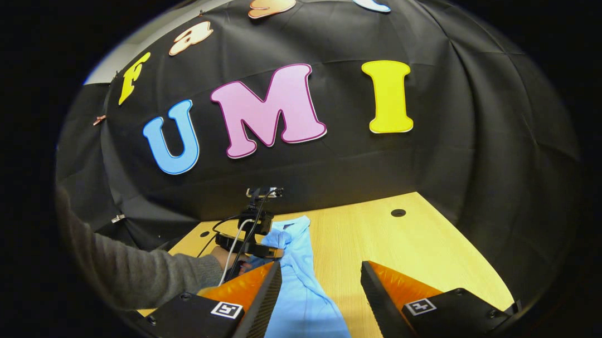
Operator: how far away is the spot at <164, 175> from the camera in this shot
Options: 40.0 cm | 168.4 cm | 104.3 cm | 64.6 cm
Robot: 64.6 cm
Operator: Would you say the spot at <173, 156> or the spot at <389, 251> is farther from the camera?
Options: the spot at <173, 156> | the spot at <389, 251>
Robot: the spot at <173, 156>
Operator: From the camera's point of view, is the spot at <315, 219> or the spot at <331, 58> farther away?
Options: the spot at <315, 219> | the spot at <331, 58>
Robot: the spot at <315, 219>
Operator: distance from camera to the spot at <242, 162>?
Options: 63.4 cm | 37.9 cm | 105.9 cm
Robot: 63.4 cm
Operator: Straight-line distance, the spot at <315, 219> to the spot at <389, 251>?
Options: 70.7 cm | 32.4 cm
Robot: 32.4 cm
Operator: How distant is the spot at <173, 156> from the spot at <242, 162>?
Options: 31.7 cm | 74.6 cm | 48.6 cm | 114.5 cm
Robot: 31.7 cm
Operator: Give me the range from the camera to the spot at <401, 78>.
Options: 25.5 cm | 8.1 cm | 14.4 cm | 45.1 cm
Robot: 45.1 cm
Operator: Please estimate how far the spot at <164, 175> lies from the spot at <401, 78>.
Options: 62.8 cm | 104.3 cm
Robot: 104.3 cm
